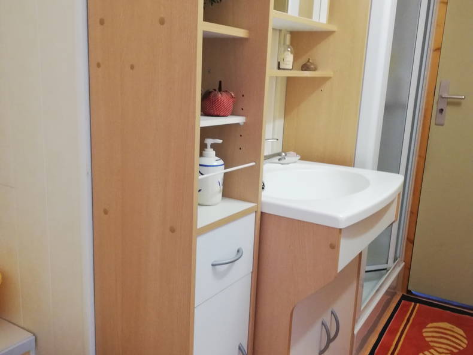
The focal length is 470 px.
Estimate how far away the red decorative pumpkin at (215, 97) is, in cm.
111.7
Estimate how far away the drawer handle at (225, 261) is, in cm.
107.9
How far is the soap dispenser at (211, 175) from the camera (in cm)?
115.0
